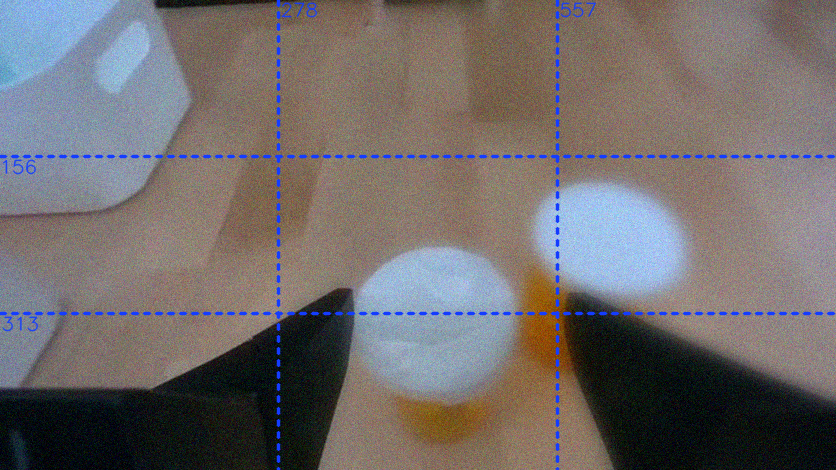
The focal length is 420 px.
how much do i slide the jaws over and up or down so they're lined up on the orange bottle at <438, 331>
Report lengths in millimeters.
In its own frame, the gripper should go toward the orange bottle at <438, 331> by 6 mm left and 2 mm down.
